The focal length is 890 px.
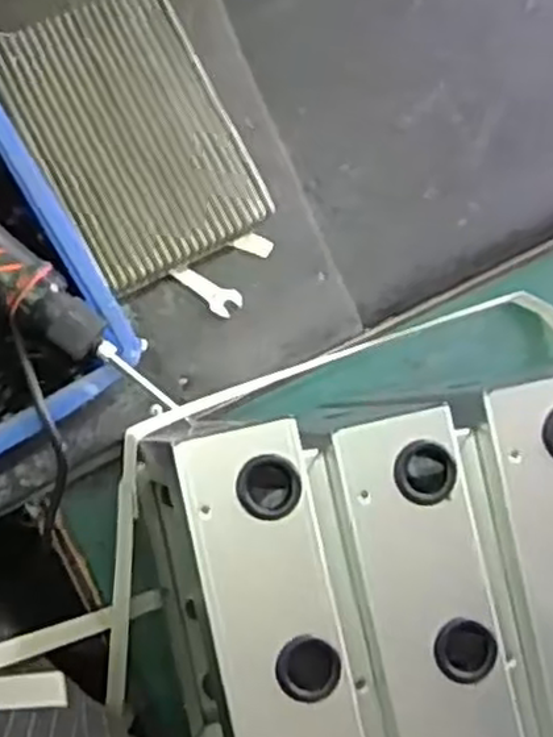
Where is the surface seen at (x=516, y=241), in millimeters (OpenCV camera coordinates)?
(187, -101, 740)

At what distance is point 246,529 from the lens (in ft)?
1.34

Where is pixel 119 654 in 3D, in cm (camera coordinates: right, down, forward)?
(-10.6, 19.3, 59.1)

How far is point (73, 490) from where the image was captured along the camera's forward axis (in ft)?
2.08

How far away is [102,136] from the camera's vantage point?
60.7 centimetres

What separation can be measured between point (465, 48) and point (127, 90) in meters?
0.29

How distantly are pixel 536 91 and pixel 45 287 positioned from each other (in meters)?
0.45

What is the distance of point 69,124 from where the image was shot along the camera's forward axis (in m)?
0.60

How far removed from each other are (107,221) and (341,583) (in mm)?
304

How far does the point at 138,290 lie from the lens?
0.65 metres

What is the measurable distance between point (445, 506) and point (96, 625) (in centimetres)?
25.7

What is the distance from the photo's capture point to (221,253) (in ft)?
2.22

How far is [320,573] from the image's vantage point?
416 millimetres

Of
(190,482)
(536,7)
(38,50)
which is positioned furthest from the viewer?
(536,7)

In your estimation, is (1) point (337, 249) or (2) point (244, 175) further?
(1) point (337, 249)

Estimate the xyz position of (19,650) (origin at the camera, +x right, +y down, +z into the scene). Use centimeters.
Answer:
(-15.6, 17.2, 52.4)

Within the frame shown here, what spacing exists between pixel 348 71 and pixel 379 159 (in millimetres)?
73

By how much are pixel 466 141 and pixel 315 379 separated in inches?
8.99

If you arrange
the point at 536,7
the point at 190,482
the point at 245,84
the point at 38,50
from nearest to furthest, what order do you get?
the point at 190,482
the point at 38,50
the point at 245,84
the point at 536,7

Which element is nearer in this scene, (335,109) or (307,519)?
(307,519)

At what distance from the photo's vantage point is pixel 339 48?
0.71m

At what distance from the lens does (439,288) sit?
2.366 ft
